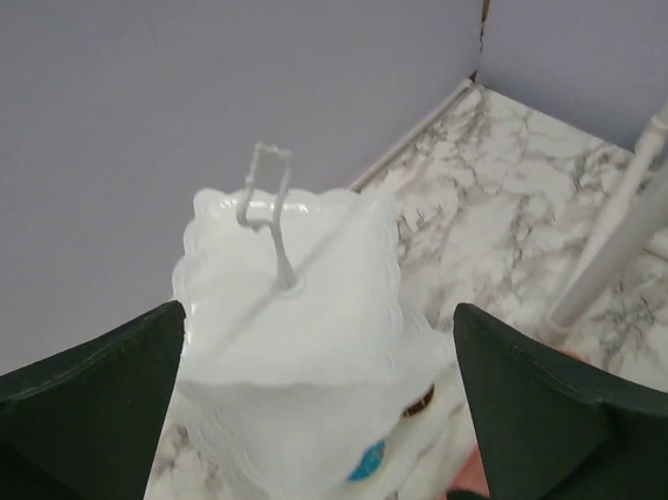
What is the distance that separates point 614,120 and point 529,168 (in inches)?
6.68

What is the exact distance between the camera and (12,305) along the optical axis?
0.39 metres

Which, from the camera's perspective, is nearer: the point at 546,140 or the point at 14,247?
the point at 14,247

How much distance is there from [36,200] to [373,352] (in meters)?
0.29

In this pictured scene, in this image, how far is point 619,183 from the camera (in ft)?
2.05

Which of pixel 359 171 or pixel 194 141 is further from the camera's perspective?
pixel 359 171

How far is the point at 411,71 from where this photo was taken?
673 millimetres

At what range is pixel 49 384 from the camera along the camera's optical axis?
0.272 feet

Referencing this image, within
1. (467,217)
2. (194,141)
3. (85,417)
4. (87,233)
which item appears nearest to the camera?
(85,417)

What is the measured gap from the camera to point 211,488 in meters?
0.47

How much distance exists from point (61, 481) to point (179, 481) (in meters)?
0.45

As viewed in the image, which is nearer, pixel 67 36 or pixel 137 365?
pixel 137 365

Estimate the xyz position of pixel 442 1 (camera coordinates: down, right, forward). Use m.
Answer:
(-0.351, 0.154, 0.645)

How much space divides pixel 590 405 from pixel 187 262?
0.28 metres

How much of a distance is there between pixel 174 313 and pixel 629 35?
0.73 metres

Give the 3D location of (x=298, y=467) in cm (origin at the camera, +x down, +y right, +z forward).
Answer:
(16.5, -2.7, 34.4)

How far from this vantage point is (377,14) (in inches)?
21.88

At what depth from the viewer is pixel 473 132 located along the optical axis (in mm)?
729

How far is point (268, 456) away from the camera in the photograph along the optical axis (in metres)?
0.35

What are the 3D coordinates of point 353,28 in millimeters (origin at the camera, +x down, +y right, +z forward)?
(-259, 23, 537)

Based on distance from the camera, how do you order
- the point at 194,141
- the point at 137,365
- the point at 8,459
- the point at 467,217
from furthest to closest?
1. the point at 467,217
2. the point at 194,141
3. the point at 137,365
4. the point at 8,459

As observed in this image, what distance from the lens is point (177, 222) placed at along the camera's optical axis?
0.48 metres

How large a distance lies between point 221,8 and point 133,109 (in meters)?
0.12
